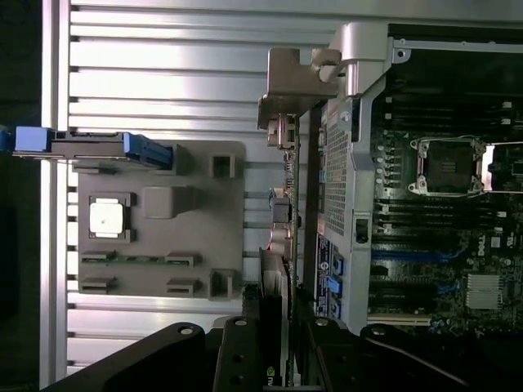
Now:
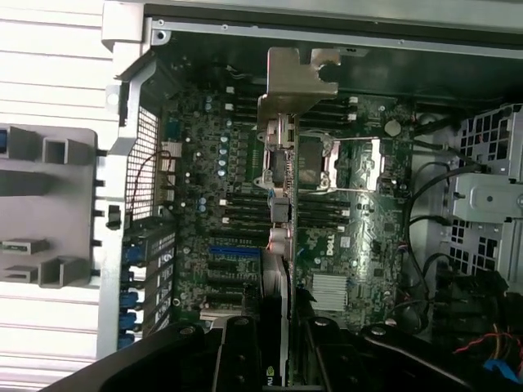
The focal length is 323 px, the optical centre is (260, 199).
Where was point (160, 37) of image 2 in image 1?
[400, 55]
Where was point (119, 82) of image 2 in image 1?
[351, 99]
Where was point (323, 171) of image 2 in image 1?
[474, 175]
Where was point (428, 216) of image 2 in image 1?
out of view
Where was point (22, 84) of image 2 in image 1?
[168, 100]
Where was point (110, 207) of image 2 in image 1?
[358, 220]
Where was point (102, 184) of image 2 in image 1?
[250, 196]
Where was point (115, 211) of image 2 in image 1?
[363, 224]
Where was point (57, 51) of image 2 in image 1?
[202, 66]
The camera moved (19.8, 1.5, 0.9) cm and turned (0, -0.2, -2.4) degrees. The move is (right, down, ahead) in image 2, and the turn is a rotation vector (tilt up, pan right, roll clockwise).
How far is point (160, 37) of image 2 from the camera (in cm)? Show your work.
Match in image 1: (400, 55)
Lens distortion: small
Without the rotation = (400, 55) rotated by (0, 0.2, 2.4) degrees = (407, 61)
Disparity in x = 407 − 160 = 247 px
Pixels from centre = 407 − 260 = 147 px
Depth = (focal length × move right − pixels from centre × move ahead) ÷ disparity = (323 × 19.8 − 147 × 0.9) ÷ 247 = (6395.4 − 132.3) ÷ 247 = 6263.1 ÷ 247 = 25.4 cm
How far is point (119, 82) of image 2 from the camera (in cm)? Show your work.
Match in image 1: (351, 99)
Lens distortion: small
Without the rotation = (351, 99) rotated by (0, 0.2, 2.4) degrees = (356, 103)
Disparity in x = 356 − 119 = 237 px
Pixels from centre = 356 − 260 = 96 px
Depth = (focal length × move right − pixels from centre × move ahead) ÷ disparity = (323 × 19.8 − 96 × 0.9) ÷ 237 = (6395.4 − 86.4) ÷ 237 = 6309 ÷ 237 = 26.6 cm
